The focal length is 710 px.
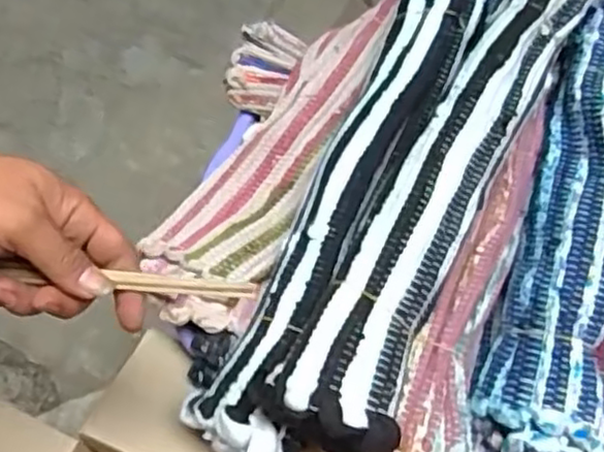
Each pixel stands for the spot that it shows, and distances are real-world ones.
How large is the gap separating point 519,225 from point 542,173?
0.043 m

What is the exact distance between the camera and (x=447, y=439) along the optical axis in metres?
0.472

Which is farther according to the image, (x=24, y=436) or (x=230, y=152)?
(x=230, y=152)

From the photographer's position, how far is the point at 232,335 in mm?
547

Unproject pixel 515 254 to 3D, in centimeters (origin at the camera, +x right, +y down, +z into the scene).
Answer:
(16.0, 2.1, 53.8)

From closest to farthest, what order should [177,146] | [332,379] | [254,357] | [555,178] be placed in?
[332,379] → [254,357] → [555,178] → [177,146]

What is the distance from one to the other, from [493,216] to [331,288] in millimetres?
173

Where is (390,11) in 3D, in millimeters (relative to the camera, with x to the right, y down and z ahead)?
(80, -192, 633)

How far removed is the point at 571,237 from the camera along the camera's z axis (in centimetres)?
50.4

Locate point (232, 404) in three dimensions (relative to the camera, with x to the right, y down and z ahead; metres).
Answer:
(-0.045, 0.117, 0.467)

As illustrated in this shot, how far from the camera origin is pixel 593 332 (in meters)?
0.488

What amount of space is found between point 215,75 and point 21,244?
42.75 inches

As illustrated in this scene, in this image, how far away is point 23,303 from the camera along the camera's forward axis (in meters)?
0.361

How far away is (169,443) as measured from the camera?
0.534 metres

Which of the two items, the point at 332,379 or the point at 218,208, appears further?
the point at 218,208

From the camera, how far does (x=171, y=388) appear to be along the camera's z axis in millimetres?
560

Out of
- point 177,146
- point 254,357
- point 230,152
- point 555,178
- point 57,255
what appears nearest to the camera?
point 57,255

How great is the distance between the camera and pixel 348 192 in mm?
511

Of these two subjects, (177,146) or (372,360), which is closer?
(372,360)

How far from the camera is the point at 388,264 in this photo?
437mm

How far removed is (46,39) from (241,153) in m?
0.961

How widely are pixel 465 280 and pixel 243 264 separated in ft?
0.551

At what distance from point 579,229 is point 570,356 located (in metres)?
0.091
